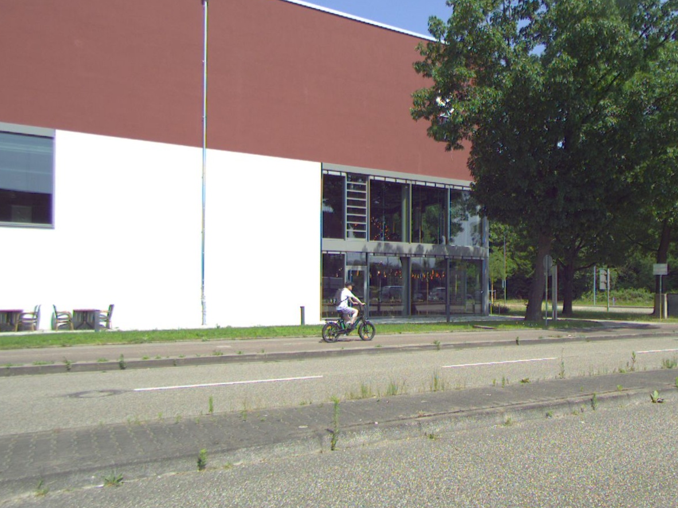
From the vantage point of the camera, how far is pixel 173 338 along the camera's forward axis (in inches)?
607

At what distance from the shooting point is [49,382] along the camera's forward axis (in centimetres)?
959

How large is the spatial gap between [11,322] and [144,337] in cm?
828

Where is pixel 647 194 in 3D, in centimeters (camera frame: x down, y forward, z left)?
(-240, 2235, -1285)

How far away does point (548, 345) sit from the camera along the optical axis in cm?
1503

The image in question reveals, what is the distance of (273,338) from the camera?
15746 millimetres

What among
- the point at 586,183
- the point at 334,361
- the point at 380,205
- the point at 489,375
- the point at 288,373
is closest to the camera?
the point at 489,375

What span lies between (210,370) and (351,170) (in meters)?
18.1

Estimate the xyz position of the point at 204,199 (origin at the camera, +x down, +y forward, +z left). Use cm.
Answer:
(-220, 2475, 560)

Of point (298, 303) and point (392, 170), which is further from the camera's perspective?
point (392, 170)

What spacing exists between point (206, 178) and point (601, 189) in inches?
646

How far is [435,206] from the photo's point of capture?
1386 inches

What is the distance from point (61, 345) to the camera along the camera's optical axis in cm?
1411

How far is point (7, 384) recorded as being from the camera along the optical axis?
376 inches

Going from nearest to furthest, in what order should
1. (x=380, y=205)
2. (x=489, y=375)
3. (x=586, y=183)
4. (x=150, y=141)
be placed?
(x=489, y=375), (x=586, y=183), (x=150, y=141), (x=380, y=205)

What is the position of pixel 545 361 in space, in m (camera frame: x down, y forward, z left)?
(2.06, 10.89, -4.16)

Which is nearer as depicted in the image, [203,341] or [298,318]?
[203,341]

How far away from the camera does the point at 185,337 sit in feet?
52.1

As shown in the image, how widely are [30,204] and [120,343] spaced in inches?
1221

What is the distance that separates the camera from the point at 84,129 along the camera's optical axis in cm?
2298

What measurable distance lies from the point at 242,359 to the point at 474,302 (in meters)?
20.5

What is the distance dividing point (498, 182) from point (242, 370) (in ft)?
55.3

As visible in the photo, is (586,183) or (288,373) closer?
(288,373)
